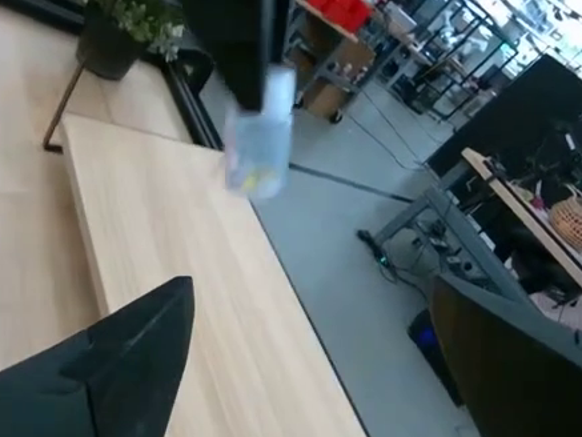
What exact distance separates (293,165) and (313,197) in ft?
0.885

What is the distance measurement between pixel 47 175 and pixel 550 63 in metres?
4.156

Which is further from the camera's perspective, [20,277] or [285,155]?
[20,277]

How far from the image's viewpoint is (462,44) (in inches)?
181.89

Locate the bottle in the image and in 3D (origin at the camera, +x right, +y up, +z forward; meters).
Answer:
(257, 144), at (-0.016, 0.035, 0.205)

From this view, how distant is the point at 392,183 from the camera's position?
3894 millimetres

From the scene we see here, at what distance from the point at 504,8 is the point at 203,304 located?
199.41 inches

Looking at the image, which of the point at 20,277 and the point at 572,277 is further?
the point at 572,277

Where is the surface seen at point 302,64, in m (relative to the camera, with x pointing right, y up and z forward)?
(0.089, 1.215, 3.398)

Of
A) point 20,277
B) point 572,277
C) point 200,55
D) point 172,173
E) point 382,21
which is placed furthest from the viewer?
point 382,21

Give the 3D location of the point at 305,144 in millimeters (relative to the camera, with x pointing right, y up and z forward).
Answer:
(102, 541, 3157)

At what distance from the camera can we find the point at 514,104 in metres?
3.734

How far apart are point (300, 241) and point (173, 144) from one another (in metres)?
1.832

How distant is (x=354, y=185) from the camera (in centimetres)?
332.7

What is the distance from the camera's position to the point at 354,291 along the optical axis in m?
2.315

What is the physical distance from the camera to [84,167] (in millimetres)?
353

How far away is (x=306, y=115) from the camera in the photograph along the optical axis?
3.612m

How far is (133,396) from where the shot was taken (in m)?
0.070
